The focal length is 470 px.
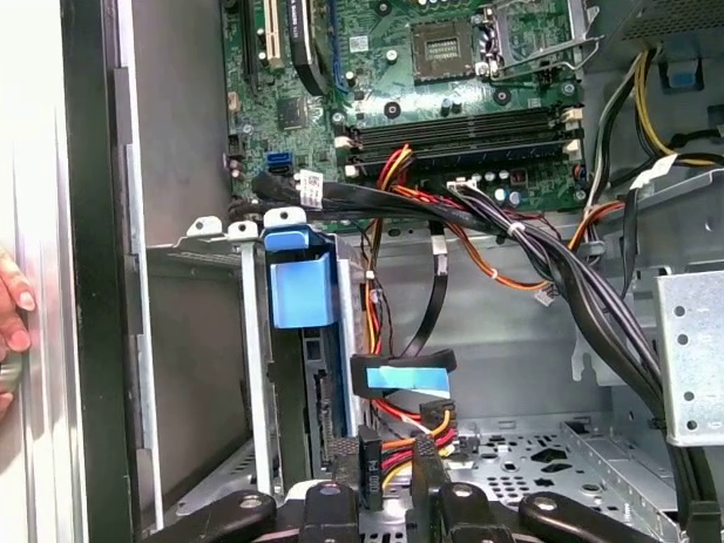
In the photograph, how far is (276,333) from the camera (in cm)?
18.9

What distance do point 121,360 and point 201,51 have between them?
0.739 feet

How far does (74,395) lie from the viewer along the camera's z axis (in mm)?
365

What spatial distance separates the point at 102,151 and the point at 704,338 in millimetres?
232

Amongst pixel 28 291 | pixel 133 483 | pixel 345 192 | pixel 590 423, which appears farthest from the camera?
pixel 28 291

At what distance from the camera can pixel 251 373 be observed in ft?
0.61

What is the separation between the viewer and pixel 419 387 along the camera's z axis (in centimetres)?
13.4

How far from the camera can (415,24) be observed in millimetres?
324

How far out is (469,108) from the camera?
12.53 inches

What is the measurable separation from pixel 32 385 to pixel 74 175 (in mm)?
276

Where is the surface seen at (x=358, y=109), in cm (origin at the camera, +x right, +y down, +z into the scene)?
(-0.3, -11.4, 32.8)

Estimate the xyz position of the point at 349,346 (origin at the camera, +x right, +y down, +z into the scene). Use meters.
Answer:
(-0.005, 0.031, 0.192)

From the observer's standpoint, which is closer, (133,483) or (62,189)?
(133,483)

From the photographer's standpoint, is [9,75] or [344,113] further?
[9,75]

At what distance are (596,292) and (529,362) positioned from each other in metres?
0.11

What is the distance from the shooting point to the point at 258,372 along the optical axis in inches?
7.38

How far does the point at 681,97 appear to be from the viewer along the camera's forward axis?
313 mm

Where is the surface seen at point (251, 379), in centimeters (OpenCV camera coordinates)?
(-4.5, 4.4, 18.7)

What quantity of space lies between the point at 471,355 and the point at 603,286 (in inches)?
4.79

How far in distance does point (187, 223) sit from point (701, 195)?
0.821 ft

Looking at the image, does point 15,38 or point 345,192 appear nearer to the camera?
point 345,192

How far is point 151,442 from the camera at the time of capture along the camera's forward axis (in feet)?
0.58

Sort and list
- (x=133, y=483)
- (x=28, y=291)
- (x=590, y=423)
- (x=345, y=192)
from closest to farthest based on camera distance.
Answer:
(x=133, y=483), (x=345, y=192), (x=590, y=423), (x=28, y=291)
